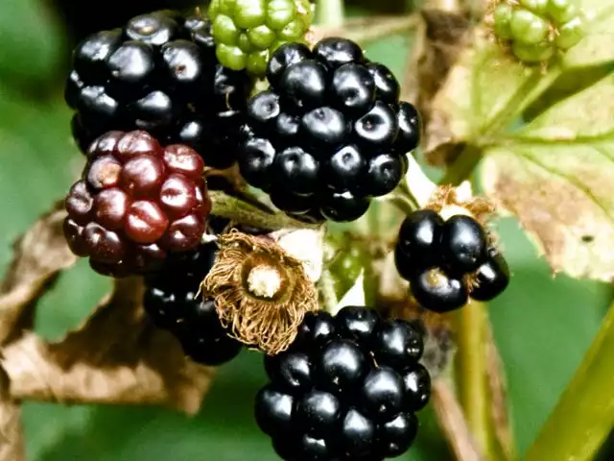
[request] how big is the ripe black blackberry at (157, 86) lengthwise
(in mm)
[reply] 18 mm.
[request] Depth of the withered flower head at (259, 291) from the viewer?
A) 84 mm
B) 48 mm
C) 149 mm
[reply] C
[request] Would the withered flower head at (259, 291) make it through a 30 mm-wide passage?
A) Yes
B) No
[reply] A
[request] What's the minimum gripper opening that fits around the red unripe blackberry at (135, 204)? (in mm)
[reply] 15 mm.
